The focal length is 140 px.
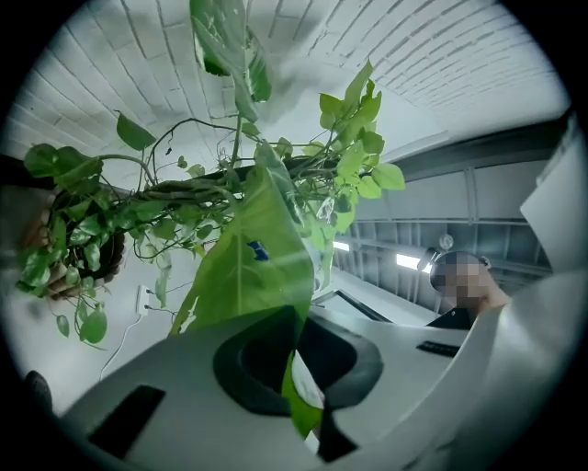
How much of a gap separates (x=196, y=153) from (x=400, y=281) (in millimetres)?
3748

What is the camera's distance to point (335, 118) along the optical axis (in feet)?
1.359

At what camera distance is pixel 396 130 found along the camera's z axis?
0.795 m

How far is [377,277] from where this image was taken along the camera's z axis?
10.145 feet

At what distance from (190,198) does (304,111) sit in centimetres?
64.1

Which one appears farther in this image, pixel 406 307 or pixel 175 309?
pixel 406 307

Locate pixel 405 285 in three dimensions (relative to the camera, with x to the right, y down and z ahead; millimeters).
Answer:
(2411, 1119, 2342)

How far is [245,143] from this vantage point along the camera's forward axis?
0.715m

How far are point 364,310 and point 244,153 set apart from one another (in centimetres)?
338.3

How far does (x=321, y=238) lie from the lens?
452mm

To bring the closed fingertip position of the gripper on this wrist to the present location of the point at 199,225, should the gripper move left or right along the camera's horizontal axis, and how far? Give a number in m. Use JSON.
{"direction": "left", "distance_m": 0.298}

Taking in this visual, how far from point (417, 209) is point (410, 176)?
1.952ft

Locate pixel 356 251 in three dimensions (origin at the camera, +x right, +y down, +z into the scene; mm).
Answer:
(1839, 529, 3677)

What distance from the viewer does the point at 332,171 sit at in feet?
1.668

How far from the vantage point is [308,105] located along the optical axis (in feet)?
1.661

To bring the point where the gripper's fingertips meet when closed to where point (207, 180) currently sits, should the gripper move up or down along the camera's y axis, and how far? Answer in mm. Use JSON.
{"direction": "up", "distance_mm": 206}

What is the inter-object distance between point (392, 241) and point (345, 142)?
297.3cm

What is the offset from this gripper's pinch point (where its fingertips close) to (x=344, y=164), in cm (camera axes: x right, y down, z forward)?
(15.5, -26.8, 28.1)

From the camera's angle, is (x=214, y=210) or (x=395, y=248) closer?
(x=214, y=210)

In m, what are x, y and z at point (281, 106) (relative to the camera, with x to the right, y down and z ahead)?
(-0.045, -0.563, 0.487)

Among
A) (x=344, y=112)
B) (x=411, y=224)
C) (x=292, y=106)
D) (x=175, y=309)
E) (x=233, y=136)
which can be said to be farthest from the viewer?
(x=411, y=224)

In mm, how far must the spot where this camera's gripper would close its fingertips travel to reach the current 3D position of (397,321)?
3134

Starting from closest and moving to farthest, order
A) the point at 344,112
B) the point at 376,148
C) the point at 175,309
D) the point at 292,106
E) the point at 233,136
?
the point at 344,112, the point at 376,148, the point at 292,106, the point at 233,136, the point at 175,309

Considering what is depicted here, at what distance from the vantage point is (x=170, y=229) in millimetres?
343

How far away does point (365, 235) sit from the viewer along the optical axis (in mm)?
3262

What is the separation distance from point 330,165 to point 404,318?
3080 millimetres

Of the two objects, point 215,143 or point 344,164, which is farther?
point 215,143
